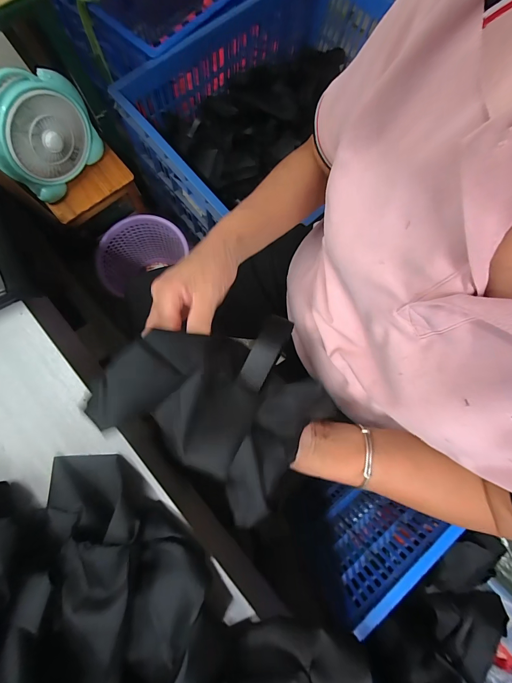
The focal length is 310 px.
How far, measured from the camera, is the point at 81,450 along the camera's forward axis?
0.39m

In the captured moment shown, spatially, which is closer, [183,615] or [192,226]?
[183,615]

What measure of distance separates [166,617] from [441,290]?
39.6 centimetres

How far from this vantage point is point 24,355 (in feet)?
1.29

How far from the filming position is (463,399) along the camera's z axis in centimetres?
23.2

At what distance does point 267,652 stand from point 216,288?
0.38 metres

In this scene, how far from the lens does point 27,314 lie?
15.76 inches

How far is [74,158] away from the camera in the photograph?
0.70 metres

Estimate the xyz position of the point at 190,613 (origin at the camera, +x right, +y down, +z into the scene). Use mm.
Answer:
(-69, 264, 330)

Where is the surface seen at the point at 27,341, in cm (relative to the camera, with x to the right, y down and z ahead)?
(-31.2, -0.4, 39.6)

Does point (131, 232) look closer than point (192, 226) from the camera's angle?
Yes

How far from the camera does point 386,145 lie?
221mm

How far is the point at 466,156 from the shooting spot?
160 millimetres

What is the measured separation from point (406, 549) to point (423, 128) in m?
0.65

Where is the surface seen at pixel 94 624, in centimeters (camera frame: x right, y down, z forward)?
(-16.0, 27.0, 31.5)

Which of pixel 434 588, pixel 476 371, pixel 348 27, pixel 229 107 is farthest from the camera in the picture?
pixel 348 27

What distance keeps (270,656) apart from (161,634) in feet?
0.38

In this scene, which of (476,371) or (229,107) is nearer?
(476,371)

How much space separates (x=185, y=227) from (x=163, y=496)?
3.071ft

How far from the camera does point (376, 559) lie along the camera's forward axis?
63.6 cm

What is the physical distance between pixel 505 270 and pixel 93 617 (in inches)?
17.66

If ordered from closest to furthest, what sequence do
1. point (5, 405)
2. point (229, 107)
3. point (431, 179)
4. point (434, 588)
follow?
point (431, 179)
point (5, 405)
point (434, 588)
point (229, 107)

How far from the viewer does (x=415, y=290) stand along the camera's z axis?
0.763 feet
